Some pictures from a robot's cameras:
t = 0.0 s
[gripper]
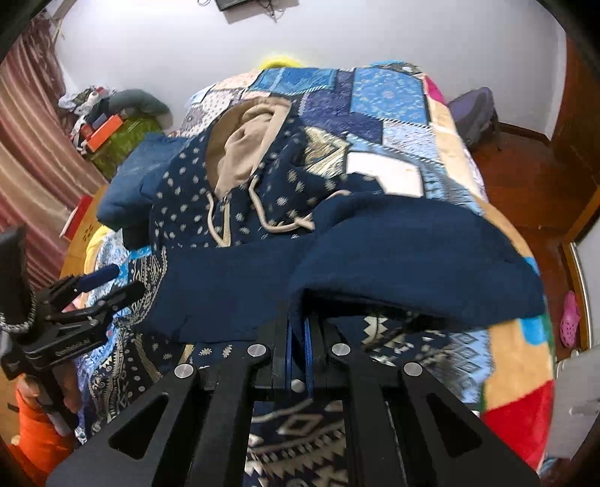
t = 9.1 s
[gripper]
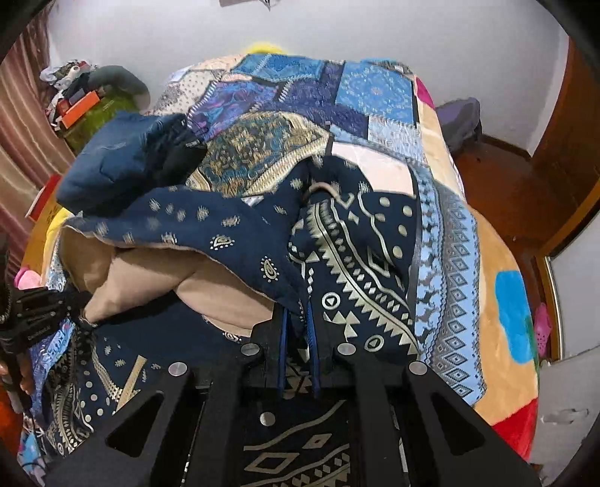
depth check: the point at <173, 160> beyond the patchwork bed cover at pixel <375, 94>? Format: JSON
{"result": false}
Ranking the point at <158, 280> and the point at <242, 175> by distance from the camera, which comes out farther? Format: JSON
{"result": "point at <242, 175>"}
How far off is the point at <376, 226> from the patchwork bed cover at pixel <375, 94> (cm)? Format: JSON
{"result_cm": 49.5}
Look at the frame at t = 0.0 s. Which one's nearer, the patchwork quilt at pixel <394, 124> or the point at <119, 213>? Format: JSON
{"result": "point at <119, 213>"}
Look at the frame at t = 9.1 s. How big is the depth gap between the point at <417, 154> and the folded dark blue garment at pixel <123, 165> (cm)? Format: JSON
{"result_cm": 13.3}
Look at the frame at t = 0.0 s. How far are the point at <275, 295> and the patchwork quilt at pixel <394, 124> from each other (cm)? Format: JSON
{"result_cm": 46.4}
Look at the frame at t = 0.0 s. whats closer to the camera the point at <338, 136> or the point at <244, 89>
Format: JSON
{"result": "point at <338, 136>"}
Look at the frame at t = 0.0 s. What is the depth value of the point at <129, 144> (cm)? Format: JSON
{"result_cm": 114.7}
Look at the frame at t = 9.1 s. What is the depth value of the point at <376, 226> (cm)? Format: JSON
{"result_cm": 14.0}
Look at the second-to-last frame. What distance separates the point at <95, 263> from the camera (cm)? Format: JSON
{"result_cm": 39.2}
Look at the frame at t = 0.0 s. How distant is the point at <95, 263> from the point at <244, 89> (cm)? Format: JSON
{"result_cm": 60.3}
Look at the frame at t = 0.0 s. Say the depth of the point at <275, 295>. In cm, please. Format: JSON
{"result_cm": 20.2}
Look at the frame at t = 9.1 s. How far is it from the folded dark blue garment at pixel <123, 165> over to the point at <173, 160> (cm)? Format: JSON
{"result_cm": 8.0}
